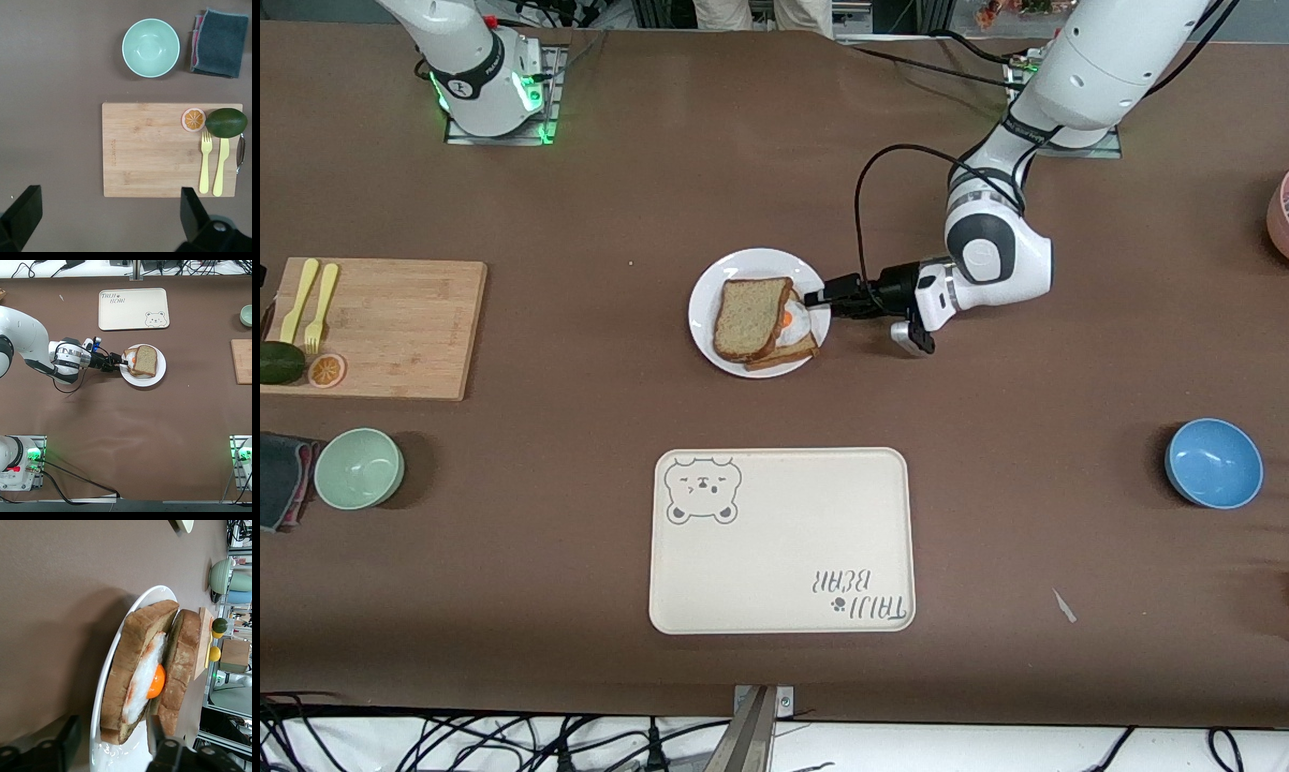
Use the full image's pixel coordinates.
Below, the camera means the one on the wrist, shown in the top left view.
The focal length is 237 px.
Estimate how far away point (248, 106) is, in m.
0.566
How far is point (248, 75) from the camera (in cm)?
55.4
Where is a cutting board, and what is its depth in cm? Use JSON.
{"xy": [169, 148], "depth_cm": 57.2}
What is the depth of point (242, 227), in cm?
61.8
